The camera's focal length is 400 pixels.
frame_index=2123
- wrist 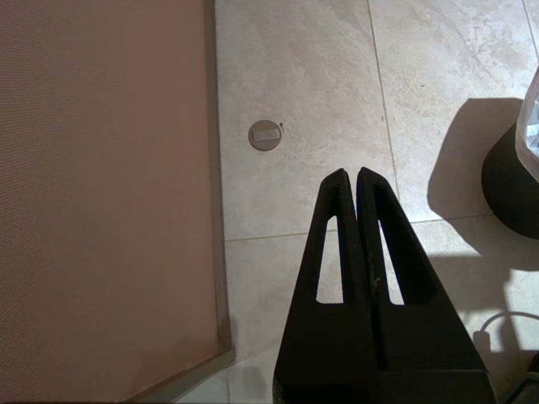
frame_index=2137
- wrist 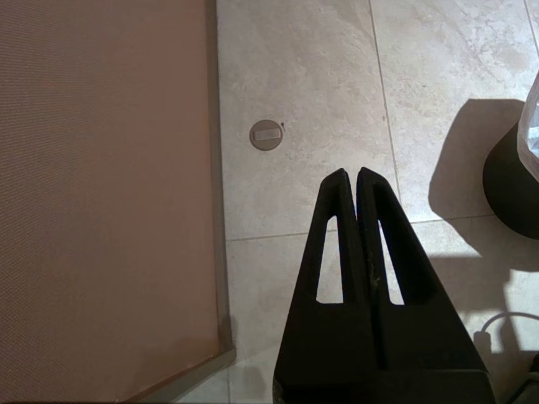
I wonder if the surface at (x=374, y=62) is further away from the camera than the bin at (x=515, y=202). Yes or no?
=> Yes.
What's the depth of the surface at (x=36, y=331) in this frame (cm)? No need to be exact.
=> Approx. 27 centimetres.
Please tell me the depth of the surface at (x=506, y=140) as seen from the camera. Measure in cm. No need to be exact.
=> Approx. 61 centimetres.
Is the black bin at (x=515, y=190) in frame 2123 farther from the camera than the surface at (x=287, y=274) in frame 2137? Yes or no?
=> No.
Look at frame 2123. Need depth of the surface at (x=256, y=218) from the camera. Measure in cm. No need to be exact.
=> Approx. 69 centimetres.
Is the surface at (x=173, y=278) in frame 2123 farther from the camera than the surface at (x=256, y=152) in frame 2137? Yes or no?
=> No.
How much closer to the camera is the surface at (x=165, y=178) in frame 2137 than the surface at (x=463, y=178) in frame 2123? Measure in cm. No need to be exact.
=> 18 centimetres.
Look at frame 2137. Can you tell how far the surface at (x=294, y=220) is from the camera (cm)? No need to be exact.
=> Approx. 69 centimetres.
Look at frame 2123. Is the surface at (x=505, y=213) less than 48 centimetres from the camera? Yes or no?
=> No.
